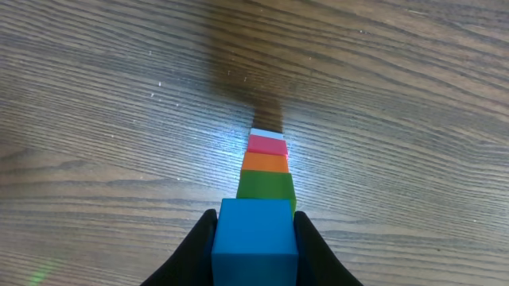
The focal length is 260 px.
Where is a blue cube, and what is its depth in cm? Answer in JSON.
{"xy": [255, 254], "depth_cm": 8.0}
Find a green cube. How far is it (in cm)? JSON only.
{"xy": [262, 185], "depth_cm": 12.6}
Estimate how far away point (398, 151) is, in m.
0.208
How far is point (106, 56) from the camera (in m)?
0.193
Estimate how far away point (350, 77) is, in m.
0.191
